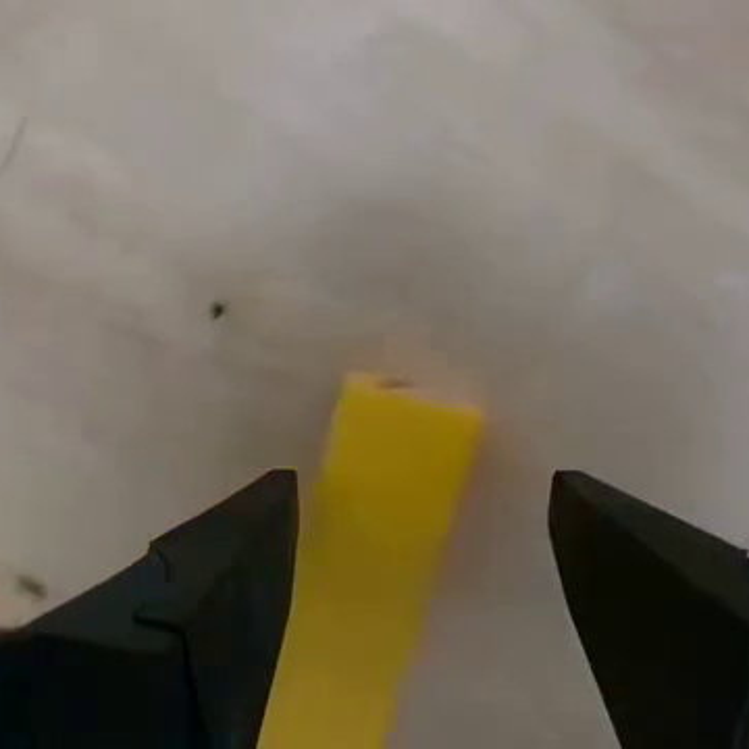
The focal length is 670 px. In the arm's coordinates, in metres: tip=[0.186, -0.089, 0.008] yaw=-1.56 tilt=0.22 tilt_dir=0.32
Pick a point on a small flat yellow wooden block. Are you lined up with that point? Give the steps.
Small flat yellow wooden block: at (375, 544)
Where the gripper would land: (433, 478)
Offset right in the image ≈ -0.010 m
Offset up in the image ≈ -0.012 m
Image right, in the arm's axes = (cos(yaw), sin(yaw)) = (cos(-1.56), sin(-1.56)) = (0.011, -1.000)
Image up, in the arm's axes = (-sin(yaw), cos(yaw)) = (1.000, 0.011)
Move = offset right × image right + offset up × image up = -0.010 × (0.011, -1.000) + (-0.012) × (1.000, 0.011) = (-0.012, 0.010) m
New position = tip + move = (0.186, -0.089) + (-0.012, 0.010) = (0.174, -0.079) m
Distance to move = √((-0.012)² + 0.010²) = 0.016 m
Lined up (within 0.02 m)? 0.016 < 0.02, so yes
